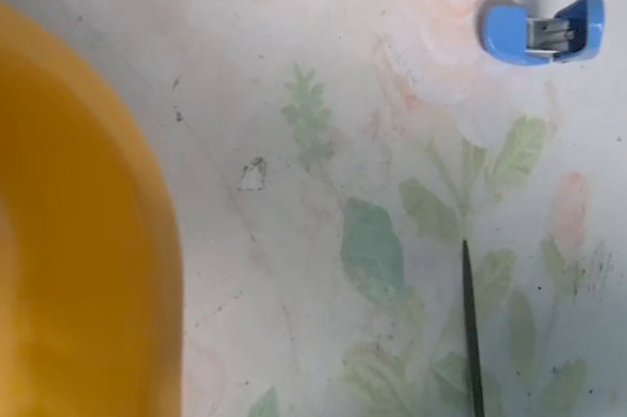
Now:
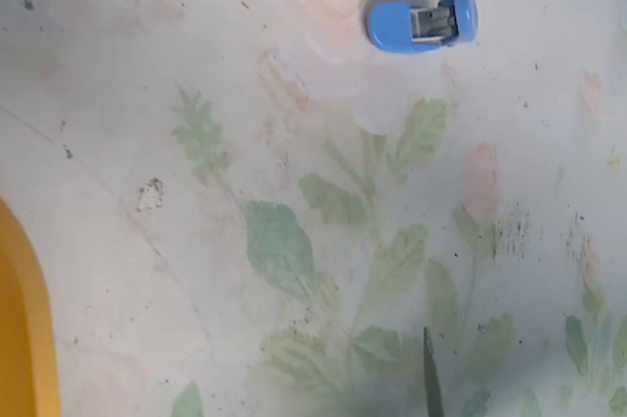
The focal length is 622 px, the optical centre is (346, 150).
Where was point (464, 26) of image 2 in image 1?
[593, 39]
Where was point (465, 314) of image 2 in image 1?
[542, 353]
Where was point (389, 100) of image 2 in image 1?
[492, 111]
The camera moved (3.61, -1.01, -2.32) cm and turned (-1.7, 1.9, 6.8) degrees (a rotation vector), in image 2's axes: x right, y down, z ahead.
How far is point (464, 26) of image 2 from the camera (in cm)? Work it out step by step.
Same point in image 1: (593, 39)
Lens distortion: small, but non-square pixels can throw off triangulation
Depth ≈ 29.7 cm
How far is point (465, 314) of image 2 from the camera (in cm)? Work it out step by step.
Same point in image 1: (542, 353)
Lens distortion: small, but non-square pixels can throw off triangulation
Depth ≈ 37.4 cm
